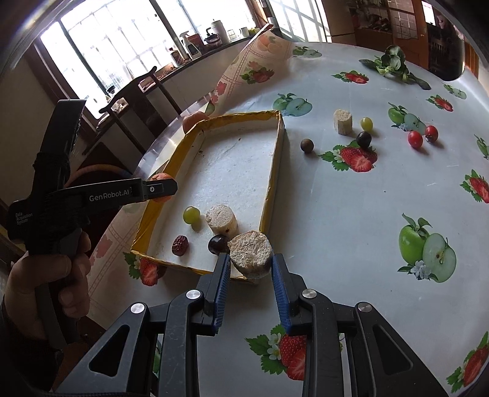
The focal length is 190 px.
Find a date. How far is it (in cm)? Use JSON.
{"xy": [179, 245], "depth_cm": 23.7}
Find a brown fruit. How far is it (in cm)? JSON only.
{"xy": [306, 145], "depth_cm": 26.6}
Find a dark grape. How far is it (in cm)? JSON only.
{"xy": [218, 243], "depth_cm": 21.2}
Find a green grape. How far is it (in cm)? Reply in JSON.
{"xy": [366, 123], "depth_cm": 25.3}
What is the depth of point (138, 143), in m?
1.017
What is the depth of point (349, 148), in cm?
25.8
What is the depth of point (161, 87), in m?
0.939
